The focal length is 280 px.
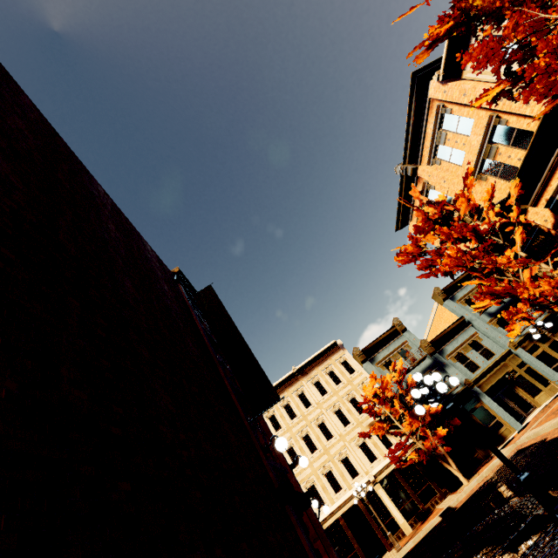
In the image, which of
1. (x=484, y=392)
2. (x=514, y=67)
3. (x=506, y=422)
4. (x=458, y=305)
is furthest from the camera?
(x=458, y=305)

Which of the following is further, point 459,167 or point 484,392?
point 484,392

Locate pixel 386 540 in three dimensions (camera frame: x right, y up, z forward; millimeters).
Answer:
(7025, -17094, 18203)

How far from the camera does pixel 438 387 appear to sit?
22.7 feet

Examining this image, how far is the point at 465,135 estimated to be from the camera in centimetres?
1586

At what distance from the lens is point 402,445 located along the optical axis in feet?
60.6

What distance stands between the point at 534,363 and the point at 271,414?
21702mm

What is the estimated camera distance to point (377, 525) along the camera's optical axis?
61.7ft

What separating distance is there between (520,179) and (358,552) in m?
24.3

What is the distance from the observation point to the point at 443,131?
16.7 m

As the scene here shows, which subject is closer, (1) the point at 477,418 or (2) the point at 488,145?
(2) the point at 488,145

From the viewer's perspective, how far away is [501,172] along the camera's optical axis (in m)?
15.3

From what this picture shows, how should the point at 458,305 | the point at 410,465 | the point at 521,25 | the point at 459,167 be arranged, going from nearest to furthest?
the point at 521,25 < the point at 459,167 < the point at 410,465 < the point at 458,305

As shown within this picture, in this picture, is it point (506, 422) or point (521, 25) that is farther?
point (506, 422)

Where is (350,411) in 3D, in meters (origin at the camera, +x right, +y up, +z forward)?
(6.04, -11.10, 23.44)

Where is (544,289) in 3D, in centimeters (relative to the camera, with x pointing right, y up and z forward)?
(1063, -40, 1117)

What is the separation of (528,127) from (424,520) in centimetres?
2384

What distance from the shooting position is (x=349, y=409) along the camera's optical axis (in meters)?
23.6

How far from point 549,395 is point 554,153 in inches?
703

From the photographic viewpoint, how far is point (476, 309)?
44.4 feet

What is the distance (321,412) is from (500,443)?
12.7 metres

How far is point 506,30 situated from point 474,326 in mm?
24601

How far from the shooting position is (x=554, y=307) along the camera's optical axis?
41.3ft
